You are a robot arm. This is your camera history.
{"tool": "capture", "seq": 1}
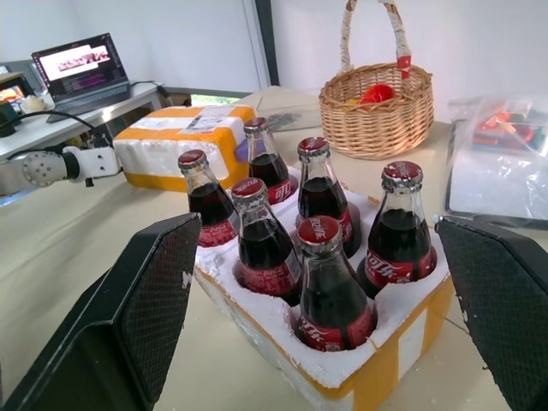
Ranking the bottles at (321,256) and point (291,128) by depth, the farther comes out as point (291,128).
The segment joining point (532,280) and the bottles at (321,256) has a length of 13.1 centimetres.
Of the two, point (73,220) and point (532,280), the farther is point (73,220).
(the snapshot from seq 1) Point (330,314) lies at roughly 20.9 centimetres from the camera.
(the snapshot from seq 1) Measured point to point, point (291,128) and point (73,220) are 45.3 centimetres apart.
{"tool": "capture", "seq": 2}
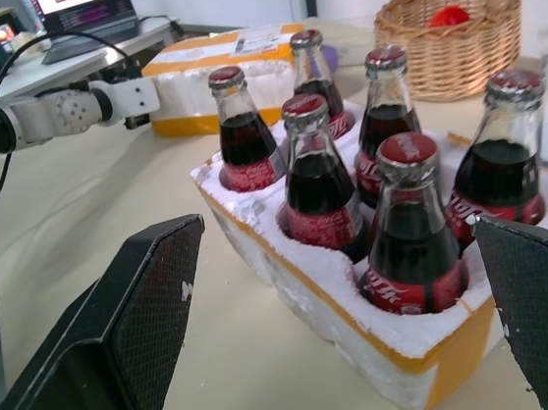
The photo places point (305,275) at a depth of 22.9 centimetres.
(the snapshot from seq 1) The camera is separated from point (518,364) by 6.8 centimetres.
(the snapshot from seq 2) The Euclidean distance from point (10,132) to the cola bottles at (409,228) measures 45.3 centimetres.
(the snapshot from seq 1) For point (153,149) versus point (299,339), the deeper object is point (153,149).
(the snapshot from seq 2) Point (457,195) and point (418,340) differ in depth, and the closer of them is point (418,340).
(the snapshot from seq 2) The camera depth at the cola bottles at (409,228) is 17.6 centimetres.
